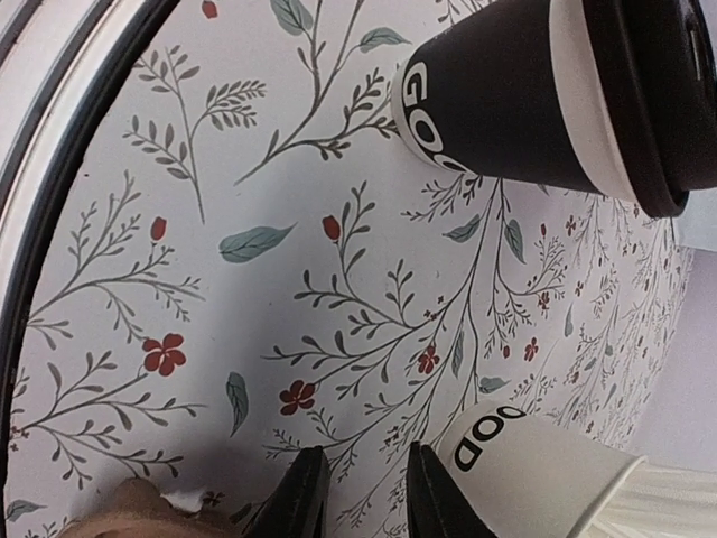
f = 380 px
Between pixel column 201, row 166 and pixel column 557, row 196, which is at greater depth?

That's pixel column 557, row 196.

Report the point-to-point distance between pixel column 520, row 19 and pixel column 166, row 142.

About 12.3 centimeters, straight-line.

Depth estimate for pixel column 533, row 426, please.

Somewhere near 18.9 centimeters.

